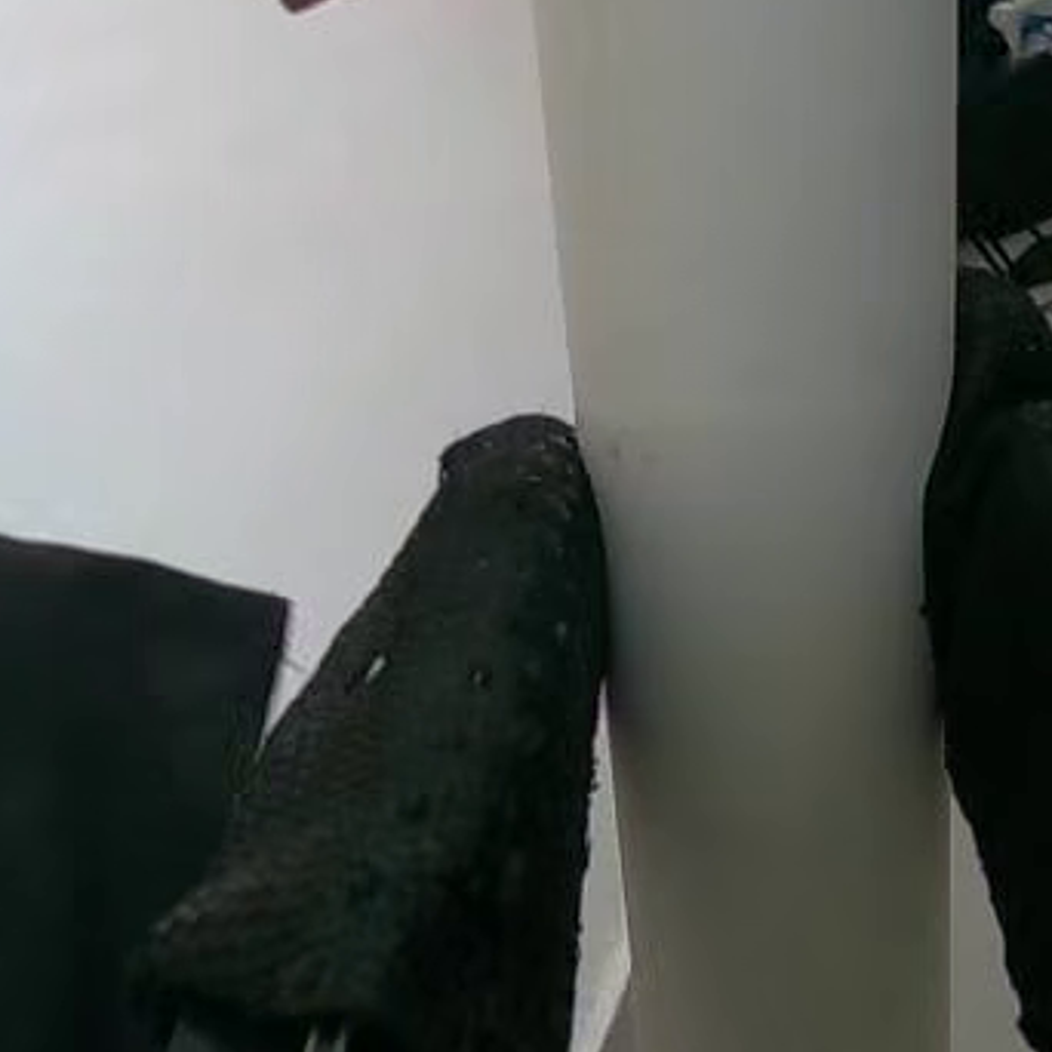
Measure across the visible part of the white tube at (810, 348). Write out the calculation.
Real size ≈ 2.6 cm
Opposite edges: (574, 353), (949, 346)
Size in the image = √((949 - 574)² + (353 - 346)²) = 375 px
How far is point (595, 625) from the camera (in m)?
0.082
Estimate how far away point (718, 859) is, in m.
0.092
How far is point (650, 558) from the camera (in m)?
0.086
